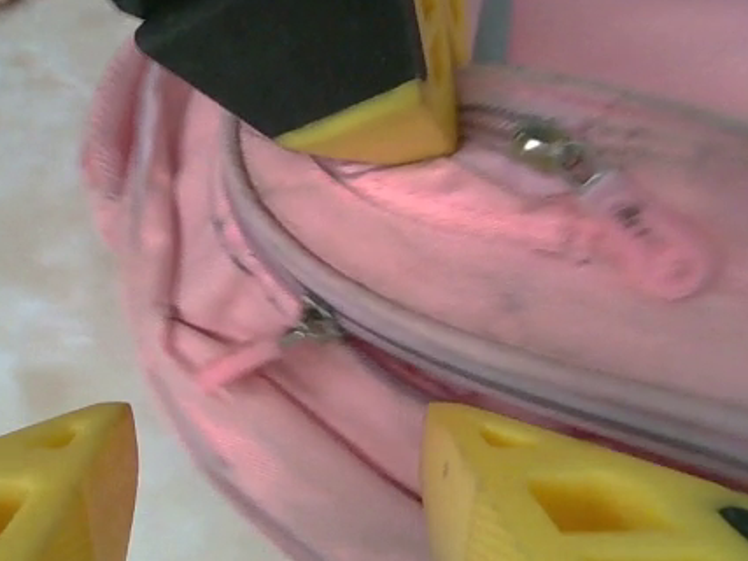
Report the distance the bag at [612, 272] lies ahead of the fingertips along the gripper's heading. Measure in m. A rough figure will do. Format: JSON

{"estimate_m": 0.05}

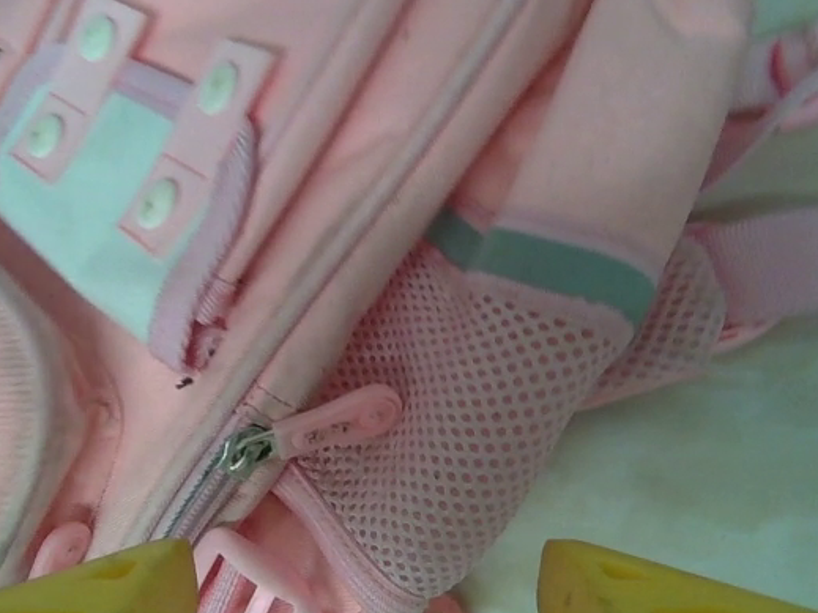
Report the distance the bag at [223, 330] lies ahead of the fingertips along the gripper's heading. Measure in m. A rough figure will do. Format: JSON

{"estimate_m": 0.06}

